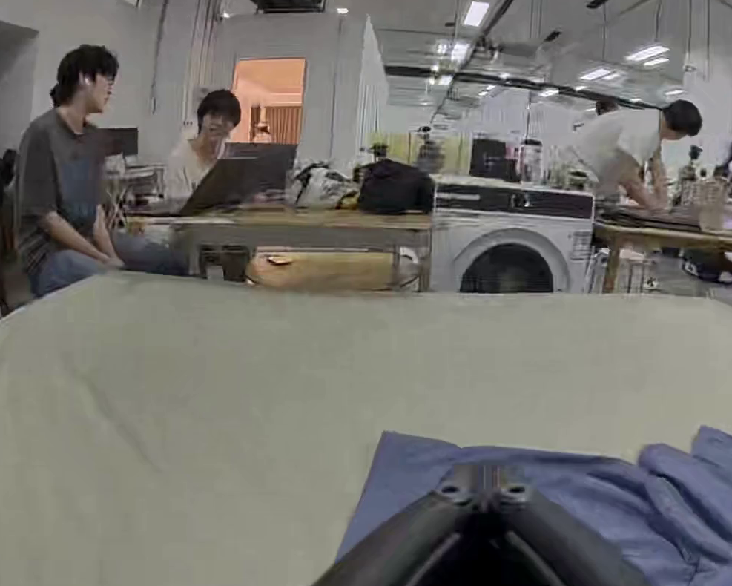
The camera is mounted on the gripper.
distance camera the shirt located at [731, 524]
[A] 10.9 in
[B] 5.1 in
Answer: A
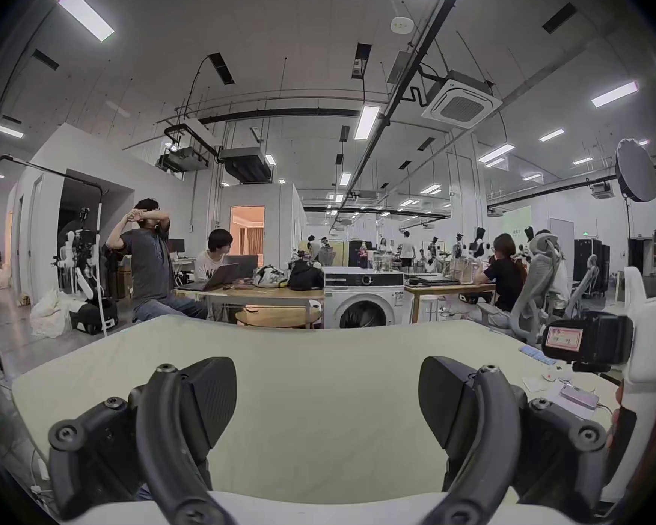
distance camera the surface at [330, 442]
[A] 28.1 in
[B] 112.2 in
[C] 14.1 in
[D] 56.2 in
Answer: C
